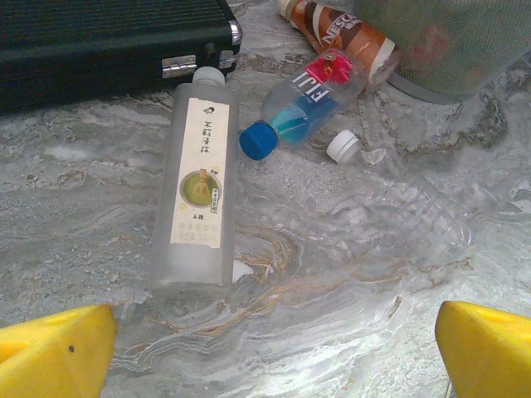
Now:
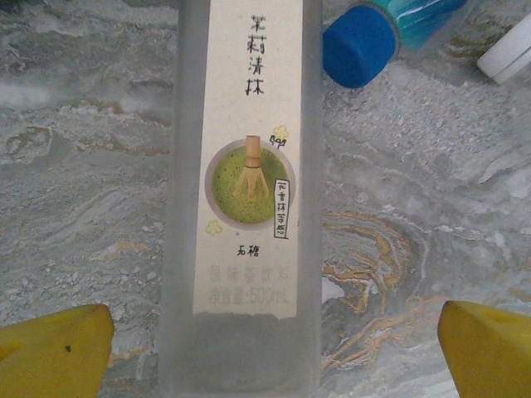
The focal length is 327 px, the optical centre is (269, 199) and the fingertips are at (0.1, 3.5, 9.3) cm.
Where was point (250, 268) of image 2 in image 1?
[199, 224]
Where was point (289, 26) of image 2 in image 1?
[222, 126]
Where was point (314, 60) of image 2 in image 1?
[232, 140]
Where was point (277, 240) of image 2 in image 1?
[212, 213]
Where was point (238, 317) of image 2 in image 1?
[192, 246]
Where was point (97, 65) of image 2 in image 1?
[116, 141]
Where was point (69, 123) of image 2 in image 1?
[96, 170]
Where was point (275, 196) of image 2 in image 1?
[212, 194]
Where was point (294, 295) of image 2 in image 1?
[219, 238]
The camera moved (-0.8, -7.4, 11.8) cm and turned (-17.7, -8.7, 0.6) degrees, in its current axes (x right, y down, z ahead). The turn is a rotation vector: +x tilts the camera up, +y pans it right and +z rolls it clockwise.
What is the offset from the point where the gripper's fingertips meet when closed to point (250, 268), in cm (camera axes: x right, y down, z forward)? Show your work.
Match in image 1: (199, 224)
Lens distortion: small
With the camera's turn undone = (199, 224) rotated by (17.7, 8.7, -0.6) degrees = (249, 122)
Parallax in y = 122 - 268 = -146 px
Pixels from centre = 122 - 199 = -77 px
Depth = (focal length * move down - pixels from centre * move ahead) / parallax = (327 * (-7.4) - (-77) * 11.8) / (-146) = (-2419.8 - (-908.6)) / (-146) = -1511.2 / (-146) = 10.4 cm
Right of the camera = (x - centre x) * depth / focal length = (250 - 269) * 10.4 / 327 = -0.6 cm
Down from the camera = (y - centre y) * depth / focal length = (268 - 199) * 10.4 / 327 = 2.2 cm
Offset = (right, down, depth) - fingertips = (-0.6, 2.2, 10.4) - (0.1, 3.5, 9.3) = (-0.7, -1.3, 1.1) cm
If I closed now, would that point be between the fingertips? maybe
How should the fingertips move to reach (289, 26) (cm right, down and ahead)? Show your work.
Match in image 1: (222, 126)
Lens distortion: small
With the camera's turn undone = (222, 126) rotated by (17.7, 8.7, -0.6) degrees = (268, 10)
Parallax in x = 268 - 289 = -21 px
Pixels from centre = 268 - 269 = -1 px
Depth = (focal length * move right - pixels from centre * move ahead) / parallax = (327 * (-0.8) - (-1) * 11.8) / (-21) = (-261.6 - (-11.8)) / (-21) = -249.8 / (-21) = 11.9 cm
Right of the camera = (x - centre x) * depth / focal length = (289 - 269) * 11.9 / 327 = 0.7 cm
Down from the camera = (y - centre y) * depth / focal length = (26 - 199) * 11.9 / 327 = -6.3 cm
Offset = (right, down, depth) - fingertips = (0.7, -6.3, 11.9) - (0.1, 3.5, 9.3) = (0.6, -9.8, 2.6) cm
If I closed now, would that point be between the fingertips? no
